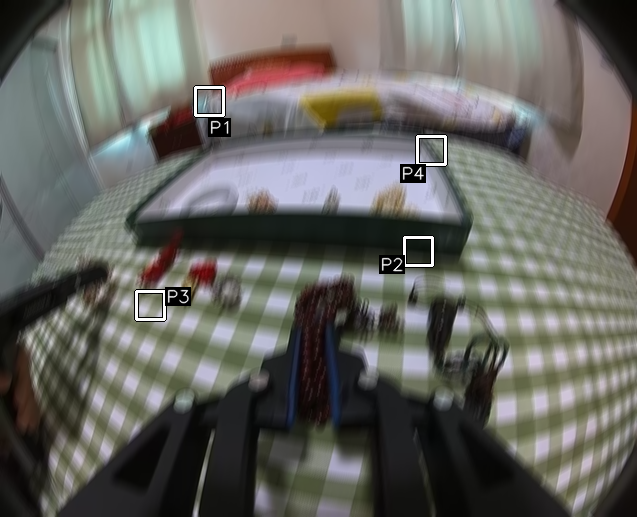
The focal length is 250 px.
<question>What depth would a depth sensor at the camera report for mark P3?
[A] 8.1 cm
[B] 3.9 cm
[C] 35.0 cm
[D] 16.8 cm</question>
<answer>[D]</answer>
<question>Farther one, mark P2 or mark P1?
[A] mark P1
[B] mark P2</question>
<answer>[A]</answer>
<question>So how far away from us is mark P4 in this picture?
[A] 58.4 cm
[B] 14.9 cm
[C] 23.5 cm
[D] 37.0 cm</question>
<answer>[C]</answer>
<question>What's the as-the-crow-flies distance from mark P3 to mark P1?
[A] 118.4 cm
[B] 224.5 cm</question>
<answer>[B]</answer>
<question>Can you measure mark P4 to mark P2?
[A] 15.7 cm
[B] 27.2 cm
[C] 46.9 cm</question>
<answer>[A]</answer>
